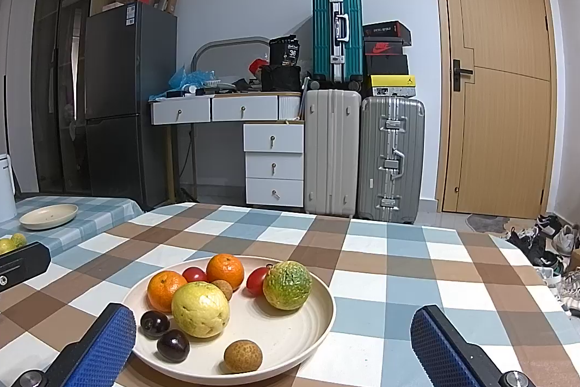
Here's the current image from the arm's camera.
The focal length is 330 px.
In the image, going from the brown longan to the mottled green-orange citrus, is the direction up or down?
up
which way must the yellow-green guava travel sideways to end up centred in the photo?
right
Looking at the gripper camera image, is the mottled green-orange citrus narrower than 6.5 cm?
Yes
